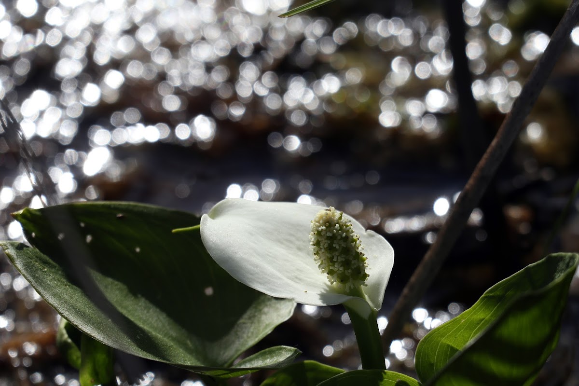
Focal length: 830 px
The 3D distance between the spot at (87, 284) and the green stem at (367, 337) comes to eight centimetres.
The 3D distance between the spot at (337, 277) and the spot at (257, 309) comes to four centimetres.
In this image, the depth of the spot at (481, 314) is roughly twenty-one centimetres.
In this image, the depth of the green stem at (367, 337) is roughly twenty-one centimetres.
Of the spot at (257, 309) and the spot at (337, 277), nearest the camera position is the spot at (337, 277).
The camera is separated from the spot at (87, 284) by twenty-two centimetres.
